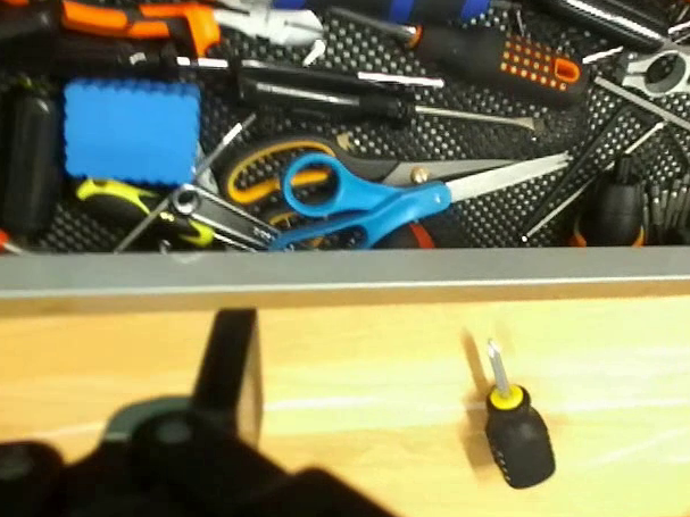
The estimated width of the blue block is 70 millimeters.
